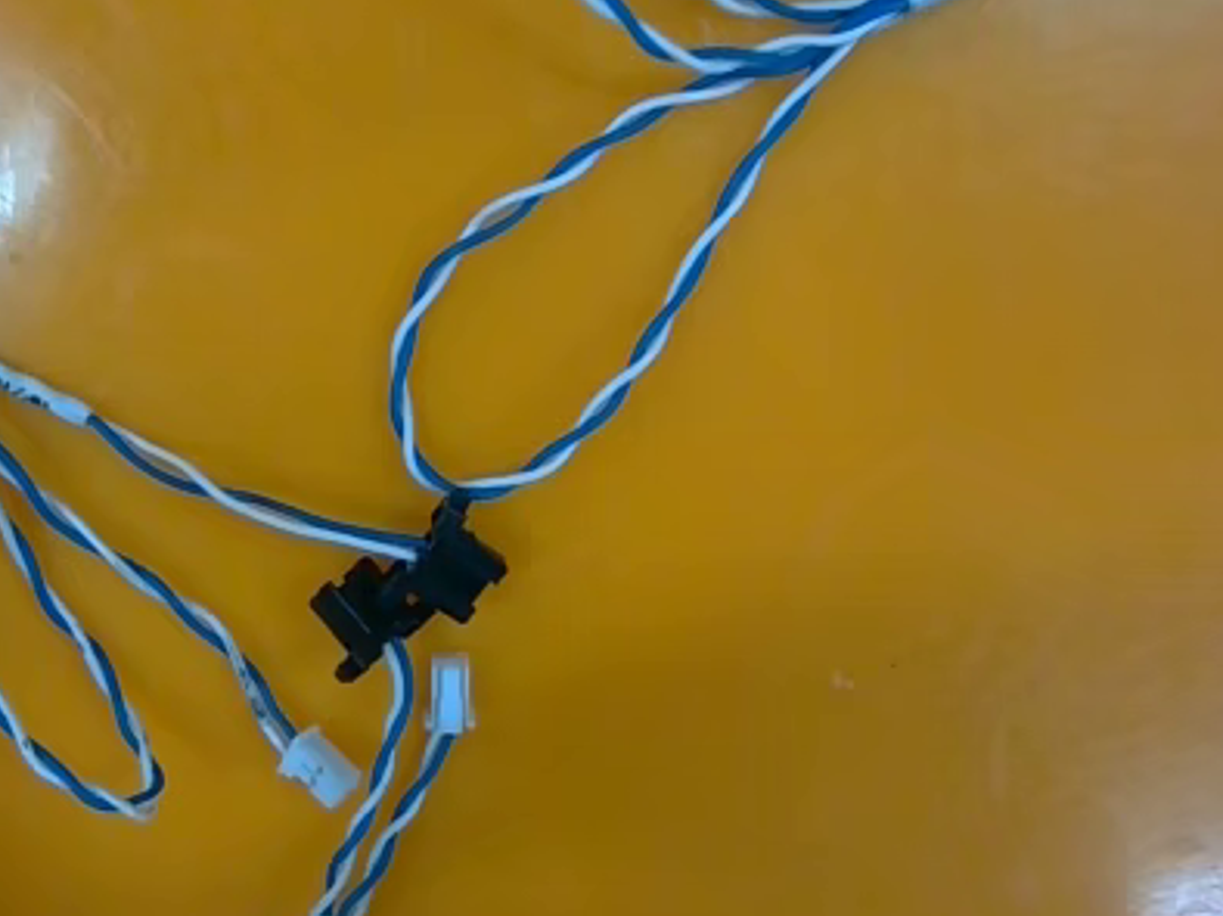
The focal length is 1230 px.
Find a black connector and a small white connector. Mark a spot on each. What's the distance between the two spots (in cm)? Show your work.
Black connector: pixel (364, 613), depth ~ 13.7 cm
Small white connector: pixel (308, 759), depth ~ 14.2 cm
Difference across the image ~ 1.9 cm
Depth difference = 14.2 - 13.7 = 0.5 cm
Total distance = sqrt(difference across the image**2 + depth difference**2) = sqrt(1.9**2 + 0.5**2) = 2.0 cm
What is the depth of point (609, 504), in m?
0.141
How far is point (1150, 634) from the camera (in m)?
0.145
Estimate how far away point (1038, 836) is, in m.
0.151
